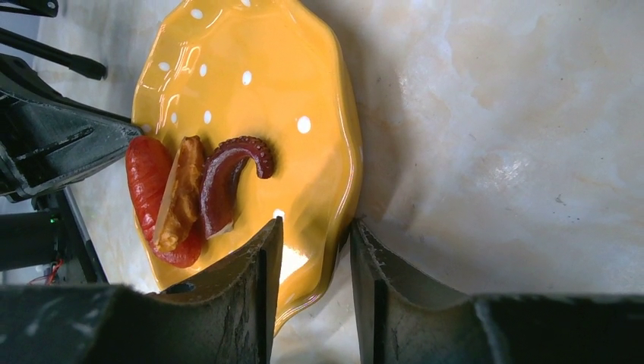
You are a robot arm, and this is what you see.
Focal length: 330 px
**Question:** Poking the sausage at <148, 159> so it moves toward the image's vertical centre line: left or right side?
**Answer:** Left

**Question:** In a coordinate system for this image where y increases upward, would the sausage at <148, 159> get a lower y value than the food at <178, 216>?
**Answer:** No

